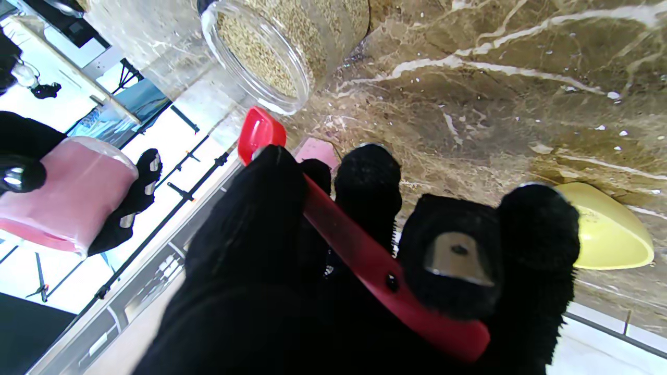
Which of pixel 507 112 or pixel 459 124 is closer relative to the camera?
pixel 507 112

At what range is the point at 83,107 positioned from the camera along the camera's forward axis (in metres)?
2.05

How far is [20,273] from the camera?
73.39 inches

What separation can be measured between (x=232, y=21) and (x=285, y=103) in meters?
0.07

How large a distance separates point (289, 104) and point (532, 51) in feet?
0.54

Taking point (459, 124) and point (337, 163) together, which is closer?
point (459, 124)

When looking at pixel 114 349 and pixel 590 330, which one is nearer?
pixel 590 330

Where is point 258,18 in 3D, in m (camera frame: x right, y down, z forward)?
(-0.047, -0.102, 0.167)

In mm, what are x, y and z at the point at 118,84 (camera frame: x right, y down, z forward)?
(-1606, -789, 2065)

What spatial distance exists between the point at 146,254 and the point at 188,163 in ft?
3.50

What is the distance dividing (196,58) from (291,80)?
0.33 metres

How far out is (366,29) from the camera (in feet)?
0.73

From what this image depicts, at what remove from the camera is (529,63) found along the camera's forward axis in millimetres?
178

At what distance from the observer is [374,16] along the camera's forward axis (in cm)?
21.3

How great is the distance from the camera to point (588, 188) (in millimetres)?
223

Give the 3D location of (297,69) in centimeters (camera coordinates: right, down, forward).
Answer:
(-2.6, -8.0, 18.6)

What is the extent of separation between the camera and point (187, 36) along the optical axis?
40.0 centimetres

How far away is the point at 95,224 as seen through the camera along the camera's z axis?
0.671 feet

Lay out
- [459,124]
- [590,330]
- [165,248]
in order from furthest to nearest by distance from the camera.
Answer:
[165,248] → [590,330] → [459,124]

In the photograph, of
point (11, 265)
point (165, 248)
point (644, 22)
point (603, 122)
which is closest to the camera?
point (644, 22)

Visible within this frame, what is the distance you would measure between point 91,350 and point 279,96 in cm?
96.3

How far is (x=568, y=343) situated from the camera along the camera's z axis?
1.201 feet

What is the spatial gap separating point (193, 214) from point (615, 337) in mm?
1056
